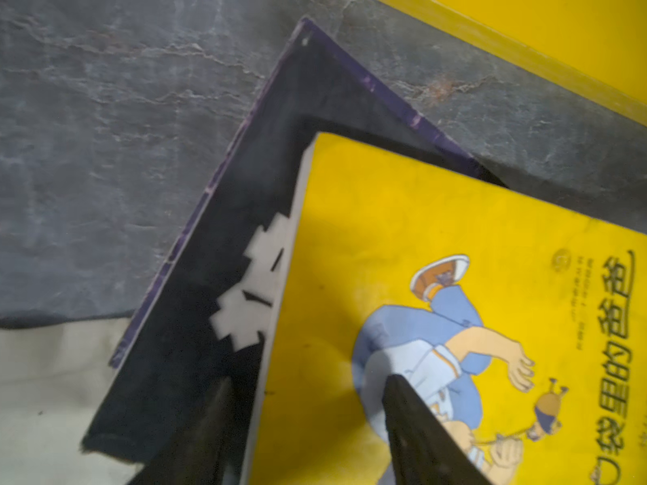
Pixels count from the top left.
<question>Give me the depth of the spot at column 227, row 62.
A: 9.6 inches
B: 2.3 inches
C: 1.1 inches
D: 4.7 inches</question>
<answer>D</answer>
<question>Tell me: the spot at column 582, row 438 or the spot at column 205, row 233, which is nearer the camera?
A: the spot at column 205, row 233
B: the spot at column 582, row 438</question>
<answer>A</answer>
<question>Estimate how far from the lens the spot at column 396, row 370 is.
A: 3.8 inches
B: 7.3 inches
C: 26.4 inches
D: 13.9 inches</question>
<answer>A</answer>
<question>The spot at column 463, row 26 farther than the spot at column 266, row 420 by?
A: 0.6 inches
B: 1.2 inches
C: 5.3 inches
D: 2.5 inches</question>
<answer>D</answer>
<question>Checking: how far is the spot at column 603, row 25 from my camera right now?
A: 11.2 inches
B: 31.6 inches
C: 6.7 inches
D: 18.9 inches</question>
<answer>C</answer>
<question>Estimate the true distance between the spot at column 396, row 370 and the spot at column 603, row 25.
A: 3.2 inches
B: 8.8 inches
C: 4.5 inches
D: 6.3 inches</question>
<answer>B</answer>
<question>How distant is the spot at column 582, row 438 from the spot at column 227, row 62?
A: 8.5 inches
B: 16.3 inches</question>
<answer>A</answer>
